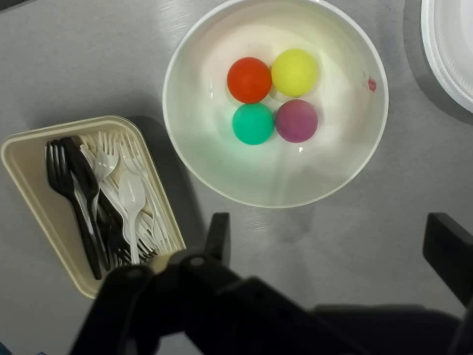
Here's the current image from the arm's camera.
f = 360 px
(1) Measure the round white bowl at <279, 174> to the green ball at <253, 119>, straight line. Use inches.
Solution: Roughly 2.5 in in a straight line.
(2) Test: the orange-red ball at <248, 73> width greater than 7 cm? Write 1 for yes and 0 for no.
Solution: 0
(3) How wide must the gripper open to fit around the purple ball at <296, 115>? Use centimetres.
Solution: Close to 3.9 cm.
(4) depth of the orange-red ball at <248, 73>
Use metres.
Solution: Looks like 0.309 m.
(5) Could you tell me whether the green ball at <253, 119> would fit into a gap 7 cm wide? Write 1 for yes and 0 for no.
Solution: 1
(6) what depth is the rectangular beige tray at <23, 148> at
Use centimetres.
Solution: 37.2 cm, roughly.
